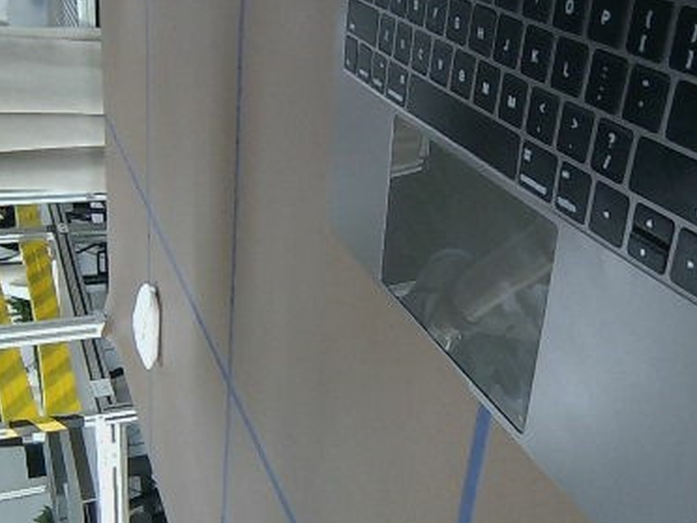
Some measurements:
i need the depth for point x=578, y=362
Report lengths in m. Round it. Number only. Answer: 0.29
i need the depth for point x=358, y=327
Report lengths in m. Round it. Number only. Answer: 0.49
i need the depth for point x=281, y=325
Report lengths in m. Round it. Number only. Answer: 0.64
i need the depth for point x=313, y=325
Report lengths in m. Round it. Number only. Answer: 0.57
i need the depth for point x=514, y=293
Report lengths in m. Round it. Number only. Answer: 0.32
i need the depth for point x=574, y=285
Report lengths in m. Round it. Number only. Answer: 0.28
